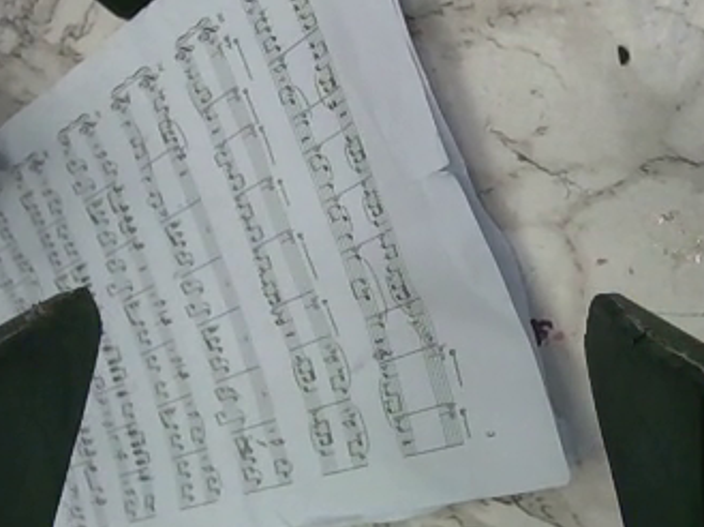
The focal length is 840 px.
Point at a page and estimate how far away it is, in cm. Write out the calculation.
Location: (317, 358)
Edges: (134, 22), (317, 525)
Apparent size = √((317 − 134)² + (525 − 22)²) = 535 px
Actual size ≈ 21.0 cm
Distance = focal length × actual size / apparent size = 840 × 21.0 / 535 = 33.0 cm
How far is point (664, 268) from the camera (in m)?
0.230
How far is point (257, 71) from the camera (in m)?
0.308
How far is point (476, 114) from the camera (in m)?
0.261
